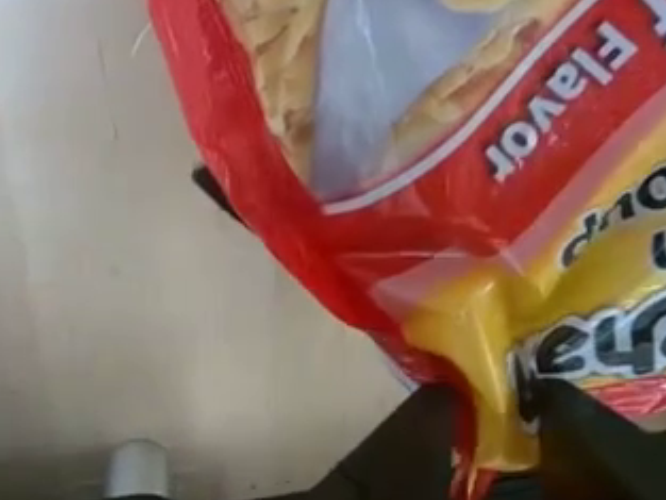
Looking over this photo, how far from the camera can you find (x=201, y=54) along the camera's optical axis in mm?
92

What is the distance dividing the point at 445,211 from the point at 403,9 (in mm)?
25

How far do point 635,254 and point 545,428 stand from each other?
0.026 m

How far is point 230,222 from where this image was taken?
13.5cm

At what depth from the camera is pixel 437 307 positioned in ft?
0.288

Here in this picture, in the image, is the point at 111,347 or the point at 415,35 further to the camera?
the point at 111,347

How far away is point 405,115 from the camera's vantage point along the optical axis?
0.287 ft

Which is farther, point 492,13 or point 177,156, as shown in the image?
point 177,156

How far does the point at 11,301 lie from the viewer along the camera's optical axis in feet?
0.435

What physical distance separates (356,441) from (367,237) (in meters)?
0.087

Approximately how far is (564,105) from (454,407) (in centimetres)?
4.3

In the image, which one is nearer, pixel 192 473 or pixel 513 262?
pixel 513 262

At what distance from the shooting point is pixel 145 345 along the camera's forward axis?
0.465ft

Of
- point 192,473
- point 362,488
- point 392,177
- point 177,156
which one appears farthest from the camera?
point 192,473

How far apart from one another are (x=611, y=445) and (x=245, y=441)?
0.098 m

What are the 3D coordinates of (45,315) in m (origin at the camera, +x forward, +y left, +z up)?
(0.135, 0.052, -0.012)

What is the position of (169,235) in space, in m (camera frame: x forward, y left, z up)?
(0.134, 0.030, 0.003)

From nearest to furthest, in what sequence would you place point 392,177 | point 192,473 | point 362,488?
1. point 362,488
2. point 392,177
3. point 192,473

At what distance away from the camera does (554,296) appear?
89 millimetres

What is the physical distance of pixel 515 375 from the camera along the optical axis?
9.1 cm

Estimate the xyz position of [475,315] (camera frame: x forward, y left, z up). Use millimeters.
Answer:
(87, -19, -9)

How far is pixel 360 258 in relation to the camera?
0.298ft

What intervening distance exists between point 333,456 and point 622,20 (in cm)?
11.8
